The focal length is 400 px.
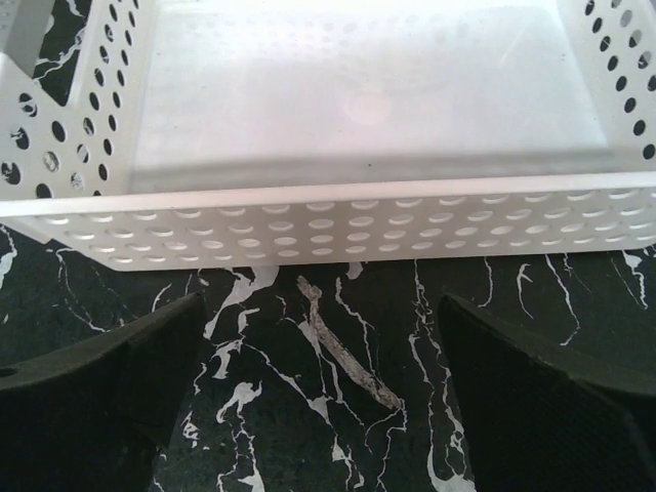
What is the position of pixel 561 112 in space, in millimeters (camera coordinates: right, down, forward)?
(135, -81, 232)

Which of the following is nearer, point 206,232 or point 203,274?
point 206,232

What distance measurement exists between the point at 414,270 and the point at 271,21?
0.184 meters

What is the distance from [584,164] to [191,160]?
8.56 inches

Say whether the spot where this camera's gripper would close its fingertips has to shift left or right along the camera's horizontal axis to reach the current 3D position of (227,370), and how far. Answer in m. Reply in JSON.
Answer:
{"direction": "left", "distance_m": 0.043}

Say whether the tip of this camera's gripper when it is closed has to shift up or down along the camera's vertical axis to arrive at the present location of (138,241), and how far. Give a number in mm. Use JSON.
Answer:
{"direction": "up", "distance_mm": 23}

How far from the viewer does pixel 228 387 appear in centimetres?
17.8

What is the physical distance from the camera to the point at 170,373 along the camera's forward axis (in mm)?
117

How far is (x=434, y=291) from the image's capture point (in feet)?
0.643

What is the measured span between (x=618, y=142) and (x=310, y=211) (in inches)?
7.46

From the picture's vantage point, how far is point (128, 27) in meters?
0.222

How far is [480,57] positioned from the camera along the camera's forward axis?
9.59 inches

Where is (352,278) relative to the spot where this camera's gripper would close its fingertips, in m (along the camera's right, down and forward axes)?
(0.014, -0.006, 0.049)

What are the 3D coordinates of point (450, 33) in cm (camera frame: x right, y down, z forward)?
(7.6, -13.6, 25.0)

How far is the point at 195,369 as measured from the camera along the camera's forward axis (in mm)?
181

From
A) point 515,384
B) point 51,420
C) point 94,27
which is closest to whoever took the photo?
point 51,420

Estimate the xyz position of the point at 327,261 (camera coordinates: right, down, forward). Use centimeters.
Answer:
(-0.1, 0.5, 19.3)

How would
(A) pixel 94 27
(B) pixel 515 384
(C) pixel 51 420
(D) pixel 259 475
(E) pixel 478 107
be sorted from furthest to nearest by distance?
(E) pixel 478 107, (A) pixel 94 27, (D) pixel 259 475, (B) pixel 515 384, (C) pixel 51 420

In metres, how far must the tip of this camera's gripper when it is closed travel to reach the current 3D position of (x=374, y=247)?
0.042

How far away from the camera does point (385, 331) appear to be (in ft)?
0.618

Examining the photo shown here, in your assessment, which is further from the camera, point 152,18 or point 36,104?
point 152,18

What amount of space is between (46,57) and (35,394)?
0.887 ft

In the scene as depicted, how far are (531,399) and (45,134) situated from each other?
0.186 m

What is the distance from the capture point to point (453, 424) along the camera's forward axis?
0.570ft

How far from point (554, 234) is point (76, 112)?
0.217 metres

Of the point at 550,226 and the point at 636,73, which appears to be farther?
the point at 636,73

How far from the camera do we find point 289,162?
0.719 feet
